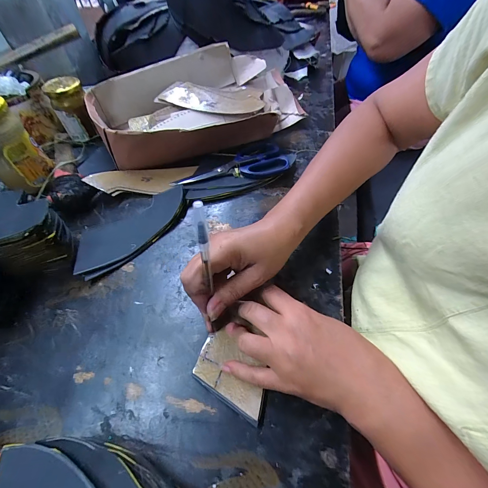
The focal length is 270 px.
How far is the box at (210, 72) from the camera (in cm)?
49.7
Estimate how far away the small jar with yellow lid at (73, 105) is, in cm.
47.6
